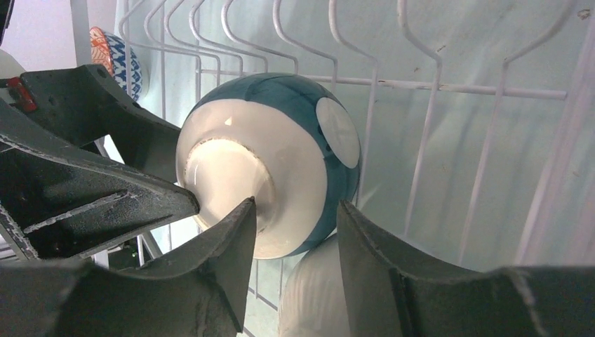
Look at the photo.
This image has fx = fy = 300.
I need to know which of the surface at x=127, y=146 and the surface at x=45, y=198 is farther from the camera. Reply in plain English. It's the surface at x=127, y=146.
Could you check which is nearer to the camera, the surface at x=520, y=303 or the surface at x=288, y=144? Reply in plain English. The surface at x=520, y=303 sits closer.
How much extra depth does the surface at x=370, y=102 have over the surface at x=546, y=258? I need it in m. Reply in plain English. 0.05 m, approximately.
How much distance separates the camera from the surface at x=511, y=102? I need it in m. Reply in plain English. I'd estimate 0.14 m.
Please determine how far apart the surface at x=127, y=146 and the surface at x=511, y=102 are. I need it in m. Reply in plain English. It comes to 0.24 m.
